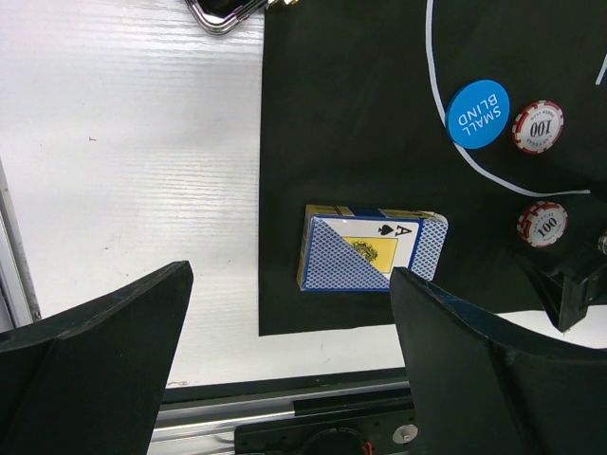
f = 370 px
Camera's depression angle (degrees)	64
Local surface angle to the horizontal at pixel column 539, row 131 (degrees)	1
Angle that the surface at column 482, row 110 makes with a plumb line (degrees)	88
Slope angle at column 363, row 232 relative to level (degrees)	0
